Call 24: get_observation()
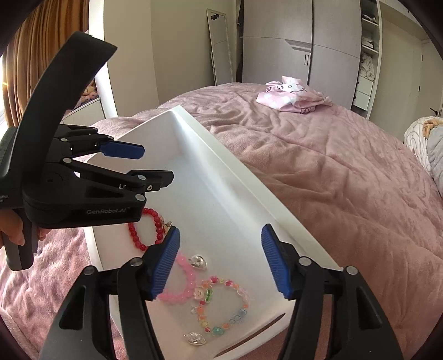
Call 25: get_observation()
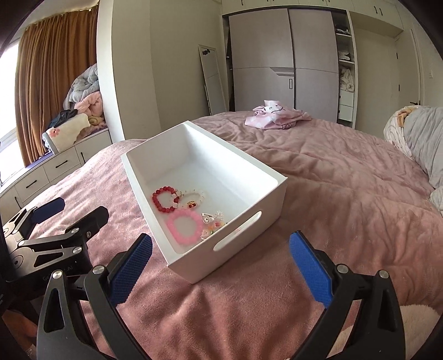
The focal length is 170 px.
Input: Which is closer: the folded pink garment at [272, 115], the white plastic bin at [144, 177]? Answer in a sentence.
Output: The white plastic bin is nearer.
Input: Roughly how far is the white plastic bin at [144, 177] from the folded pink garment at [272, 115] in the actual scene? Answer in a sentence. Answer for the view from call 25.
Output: I'd say 68.9cm.
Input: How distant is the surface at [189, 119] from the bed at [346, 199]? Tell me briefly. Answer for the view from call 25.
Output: Somewhere around 189.5cm.
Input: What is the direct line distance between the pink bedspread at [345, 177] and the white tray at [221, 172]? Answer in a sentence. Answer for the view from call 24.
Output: It's about 30.5cm.
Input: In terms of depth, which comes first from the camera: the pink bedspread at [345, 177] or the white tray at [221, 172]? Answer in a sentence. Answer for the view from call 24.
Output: That would be the white tray.
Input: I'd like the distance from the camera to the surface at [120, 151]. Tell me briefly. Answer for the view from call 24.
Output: Depth: 16.5cm.
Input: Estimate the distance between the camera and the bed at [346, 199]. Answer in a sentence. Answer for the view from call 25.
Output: I'd estimate 27.7cm.
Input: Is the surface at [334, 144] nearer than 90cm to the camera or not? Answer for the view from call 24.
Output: Yes
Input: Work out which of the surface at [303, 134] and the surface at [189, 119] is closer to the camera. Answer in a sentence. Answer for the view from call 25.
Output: I'd say the surface at [303, 134].
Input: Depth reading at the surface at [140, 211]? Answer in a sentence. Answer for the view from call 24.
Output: That's 10.1cm.
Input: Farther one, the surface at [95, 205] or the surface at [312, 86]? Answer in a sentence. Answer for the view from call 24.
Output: The surface at [312, 86] sits farther back.
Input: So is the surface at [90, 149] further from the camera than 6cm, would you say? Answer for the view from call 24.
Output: Yes
